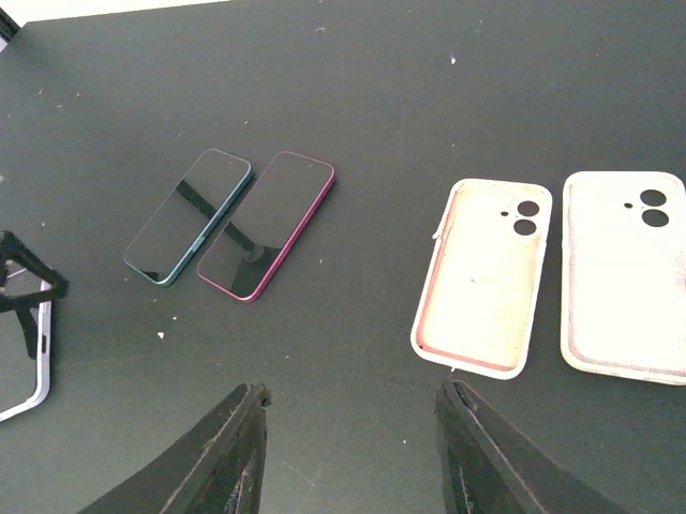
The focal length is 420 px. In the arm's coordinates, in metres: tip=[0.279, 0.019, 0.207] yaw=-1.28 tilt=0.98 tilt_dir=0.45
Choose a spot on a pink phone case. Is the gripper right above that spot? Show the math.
Pink phone case: at (332, 179)
Spot straight below the gripper: (421, 459)
Gap right in the picture ≈ -0.060 m
Gap up in the picture ≈ 0.231 m
Picture right, in the arm's axes = (cos(yaw), sin(yaw)) = (cos(-1.28), sin(-1.28)) = (0.287, -0.958)
Picture up, in the arm's axes = (-sin(yaw), cos(yaw)) = (0.958, 0.287)
Move = gap right × picture right + gap up × picture up = -0.060 × (0.287, -0.958) + 0.231 × (0.958, 0.287) = (0.204, 0.124) m
New position = tip + move = (0.279, 0.019) + (0.204, 0.124) = (0.483, 0.143) m
Length of the move = √(0.204² + 0.124²) = 0.239 m
Lined up (within 0.02 m)? 0.239 ≥ 0.02, so no
